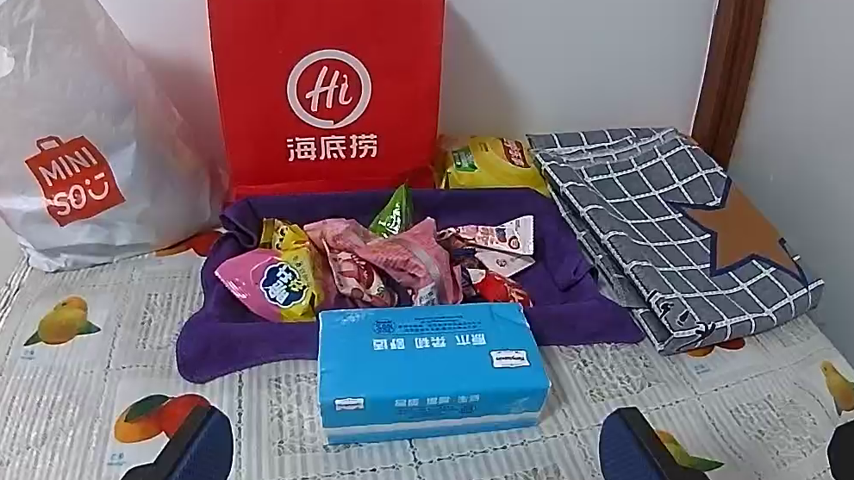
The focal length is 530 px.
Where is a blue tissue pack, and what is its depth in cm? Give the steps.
Pixel: (414, 370)
Opposite edges: (319, 378), (542, 365)
Size in pixels = sqrt((542 - 319)**2 + (378 - 365)**2) = 223 px
Real size ~ 14.9 cm
Distance from the camera = focal length * real size / size in pixels = 530 * 14.9 / 223 = 35.4 cm
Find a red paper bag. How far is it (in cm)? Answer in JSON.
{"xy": [327, 59], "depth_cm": 47.8}
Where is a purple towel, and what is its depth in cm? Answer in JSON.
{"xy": [221, 339], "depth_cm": 39.2}
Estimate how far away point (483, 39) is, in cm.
61.4
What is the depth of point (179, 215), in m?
0.522
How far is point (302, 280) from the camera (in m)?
0.410
